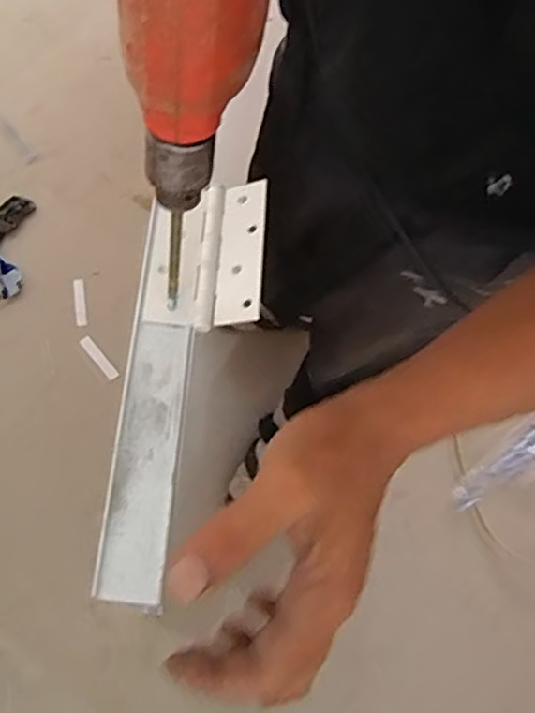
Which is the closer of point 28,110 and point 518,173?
point 518,173

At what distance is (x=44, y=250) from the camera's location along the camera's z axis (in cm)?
124.5

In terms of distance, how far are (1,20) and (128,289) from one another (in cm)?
85.4

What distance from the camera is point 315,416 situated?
300 millimetres

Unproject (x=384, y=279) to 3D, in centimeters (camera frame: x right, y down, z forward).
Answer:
(10.0, -6.9, 55.3)

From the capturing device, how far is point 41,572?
109.4 centimetres

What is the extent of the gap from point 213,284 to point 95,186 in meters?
1.038

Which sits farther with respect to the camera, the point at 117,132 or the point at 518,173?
the point at 117,132

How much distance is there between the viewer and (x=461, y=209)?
42.1 centimetres

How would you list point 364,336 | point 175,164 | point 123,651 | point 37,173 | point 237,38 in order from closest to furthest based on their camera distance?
1. point 237,38
2. point 175,164
3. point 364,336
4. point 123,651
5. point 37,173

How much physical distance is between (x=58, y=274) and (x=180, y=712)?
2.615ft

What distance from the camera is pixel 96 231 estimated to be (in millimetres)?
1278

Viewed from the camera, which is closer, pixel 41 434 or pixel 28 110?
pixel 41 434

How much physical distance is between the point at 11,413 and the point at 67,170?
1.802 ft

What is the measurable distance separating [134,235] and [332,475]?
1105mm

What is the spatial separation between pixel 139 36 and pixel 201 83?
0.030 meters

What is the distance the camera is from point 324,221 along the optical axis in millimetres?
551

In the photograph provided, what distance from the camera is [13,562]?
1.095 meters

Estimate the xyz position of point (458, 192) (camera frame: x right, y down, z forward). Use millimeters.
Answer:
(123, -108, 412)

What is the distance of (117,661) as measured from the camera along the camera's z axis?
1039 millimetres

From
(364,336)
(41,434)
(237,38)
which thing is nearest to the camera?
(237,38)

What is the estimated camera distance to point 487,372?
305 millimetres

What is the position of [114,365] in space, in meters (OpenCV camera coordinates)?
(-0.293, 0.015, 1.178)
